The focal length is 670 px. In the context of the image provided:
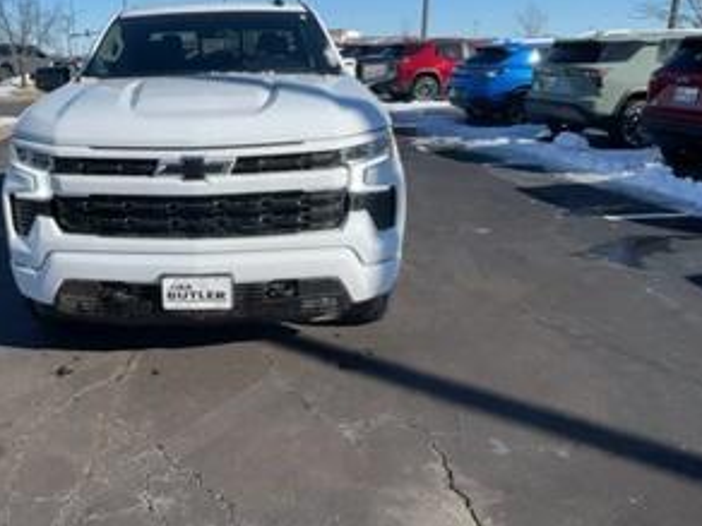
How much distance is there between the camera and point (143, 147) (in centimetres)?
270

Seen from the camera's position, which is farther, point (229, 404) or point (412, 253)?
point (412, 253)

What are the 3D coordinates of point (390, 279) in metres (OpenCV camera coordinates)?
(0.15, 0.07, 3.11)

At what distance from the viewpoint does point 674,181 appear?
29.0 ft

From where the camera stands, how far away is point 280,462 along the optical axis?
8.82 feet

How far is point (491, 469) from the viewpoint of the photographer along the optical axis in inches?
109

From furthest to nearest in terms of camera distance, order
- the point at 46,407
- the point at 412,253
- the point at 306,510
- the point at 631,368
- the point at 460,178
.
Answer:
the point at 460,178, the point at 412,253, the point at 631,368, the point at 46,407, the point at 306,510

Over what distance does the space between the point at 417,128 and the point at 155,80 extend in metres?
11.2

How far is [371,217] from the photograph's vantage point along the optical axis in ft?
9.92

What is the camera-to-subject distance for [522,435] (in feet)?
9.93

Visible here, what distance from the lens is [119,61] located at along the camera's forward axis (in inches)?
166

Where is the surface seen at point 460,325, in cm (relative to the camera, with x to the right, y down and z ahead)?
(60, 35, 413)

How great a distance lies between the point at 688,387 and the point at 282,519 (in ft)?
7.17

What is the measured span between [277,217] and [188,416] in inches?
38.3

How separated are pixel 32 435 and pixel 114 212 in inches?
40.0

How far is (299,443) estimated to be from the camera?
2.82 meters

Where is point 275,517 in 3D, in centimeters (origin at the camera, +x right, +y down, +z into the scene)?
(-28, 88, 237)

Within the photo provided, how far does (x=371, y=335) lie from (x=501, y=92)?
11.9 meters

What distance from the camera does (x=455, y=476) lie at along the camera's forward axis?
271 centimetres

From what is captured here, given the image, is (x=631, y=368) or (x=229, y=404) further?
(x=631, y=368)

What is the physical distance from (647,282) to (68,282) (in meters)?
4.03

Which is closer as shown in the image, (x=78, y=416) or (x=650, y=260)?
(x=78, y=416)

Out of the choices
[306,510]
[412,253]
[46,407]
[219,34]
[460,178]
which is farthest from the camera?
[460,178]
